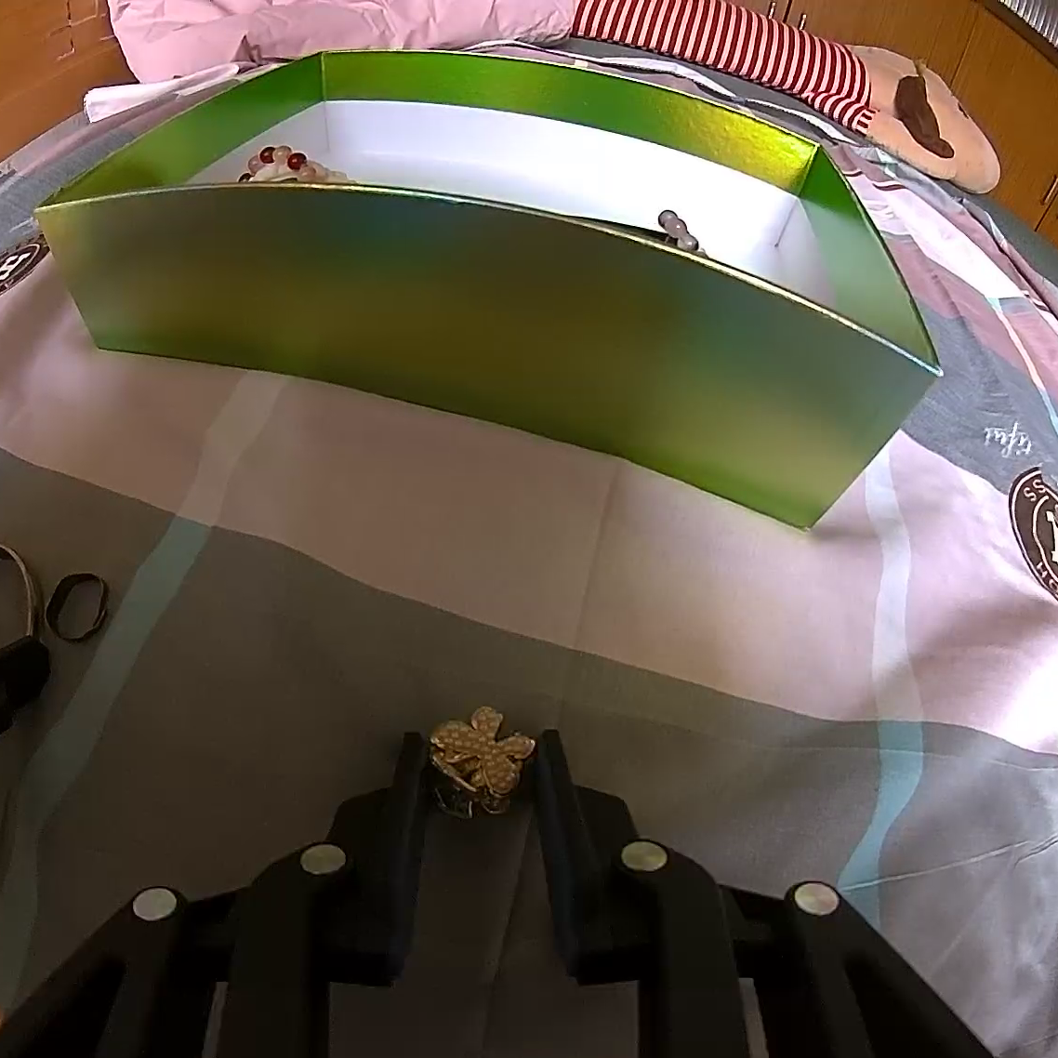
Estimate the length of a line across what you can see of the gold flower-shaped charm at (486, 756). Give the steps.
True size ≈ 2.0 cm
Edges: (442, 723), (518, 779)
Apparent size = √((518 − 442)² + (779 − 723)²) = 94 px
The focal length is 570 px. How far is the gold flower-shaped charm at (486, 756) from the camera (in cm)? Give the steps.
Distance from the camera = focal length × true size ÷ apparent size = 570 × 2.0 ÷ 94 = 12.1 cm
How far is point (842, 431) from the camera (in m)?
0.121
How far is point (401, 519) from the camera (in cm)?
14.9
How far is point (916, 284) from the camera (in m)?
0.255
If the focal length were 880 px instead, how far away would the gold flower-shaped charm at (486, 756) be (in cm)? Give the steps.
Distance from the camera = focal length × true size ÷ apparent size = 880 × 2.0 ÷ 94 = 18.7 cm
